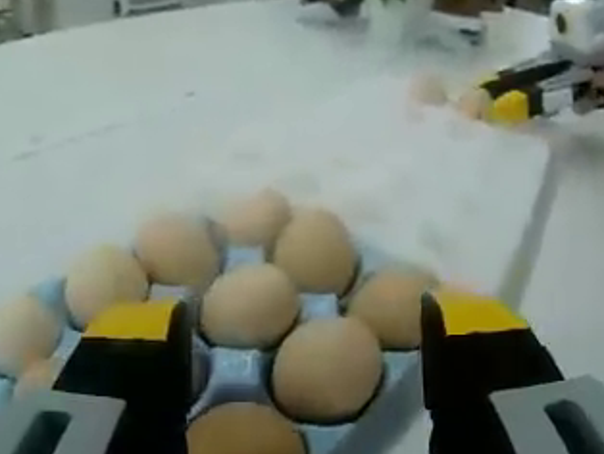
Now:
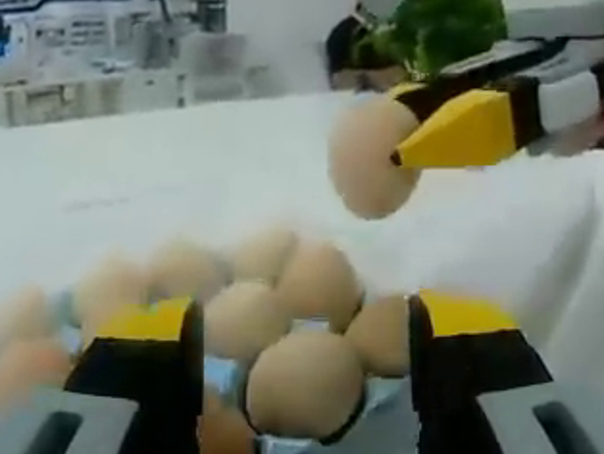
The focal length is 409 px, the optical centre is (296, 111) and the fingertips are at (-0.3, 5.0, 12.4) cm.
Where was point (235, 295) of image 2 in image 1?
[239, 279]
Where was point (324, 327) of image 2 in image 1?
[331, 303]
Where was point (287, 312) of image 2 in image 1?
[291, 286]
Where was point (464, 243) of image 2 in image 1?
[446, 206]
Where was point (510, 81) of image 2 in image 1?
[531, 88]
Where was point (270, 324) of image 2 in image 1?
[279, 305]
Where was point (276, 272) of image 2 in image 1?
[270, 238]
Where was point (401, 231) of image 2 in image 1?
[387, 194]
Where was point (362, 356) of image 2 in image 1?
[377, 335]
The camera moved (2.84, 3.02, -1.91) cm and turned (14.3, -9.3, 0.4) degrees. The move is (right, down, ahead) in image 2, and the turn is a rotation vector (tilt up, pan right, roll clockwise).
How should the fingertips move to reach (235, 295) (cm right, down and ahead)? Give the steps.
In image 1: (239, 279)
Lens distortion: large, but it mostly cancels out here
With the camera's turn undone = (239, 279) rotated by (-14.3, 9.3, -0.4) degrees = (304, 413)
Parallax in y = 413 - 295 = 118 px
Pixels from centre = 413 - 111 = 302 px
Depth = (focal length × move down - pixels from centre × move ahead) / parallax = (409 × 3.02 - 302 × (-1.91)) / 118 = (1235.18 - (-576.82)) / 118 = 1812 / 118 = 15.4 cm
Right of the camera ≈ -2.5 cm
Down from the camera ≈ 7.5 cm
Offset = (right, down, depth) - fingertips = (-2.5, 7.5, 15.4) - (-0.3, 5.0, 12.4) = (-2.2, 2.5, 3.0) cm
Would the fingertips close on that exact spot? no
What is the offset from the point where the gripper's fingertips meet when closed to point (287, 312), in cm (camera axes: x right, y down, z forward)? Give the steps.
In image 1: (291, 286)
Lens distortion: large, but it mostly cancels out here
With the camera's turn undone = (291, 286) rotated by (-14.3, 9.3, -0.4) degrees = (365, 428)
Parallax in y = 428 - 312 = 116 px
Pixels from centre = 428 - 111 = 317 px
Depth = (focal length × move down - pixels from centre × move ahead) / parallax = (409 × 3.02 - 317 × (-1.91)) / 116 = (1235.18 - (-605.47)) / 116 = 1840.65 / 116 = 15.9 cm
Right of the camera ≈ -0.4 cm
Down from the camera ≈ 8.5 cm
Offset = (right, down, depth) - fingertips = (-0.4, 8.5, 15.9) - (-0.3, 5.0, 12.4) = (-0.1, 3.5, 3.5) cm
Would the fingertips close on that exact spot? no
